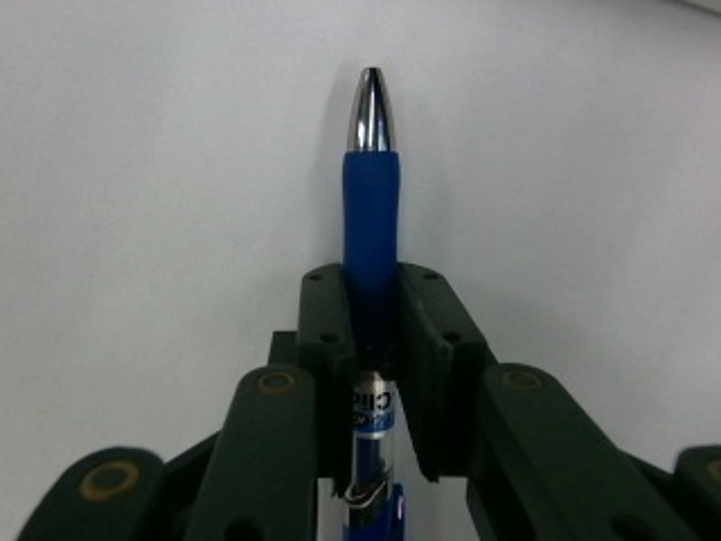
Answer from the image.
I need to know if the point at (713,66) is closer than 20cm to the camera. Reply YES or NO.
YES

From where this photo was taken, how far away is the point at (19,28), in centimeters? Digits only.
9.7

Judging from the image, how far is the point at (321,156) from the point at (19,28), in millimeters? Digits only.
68

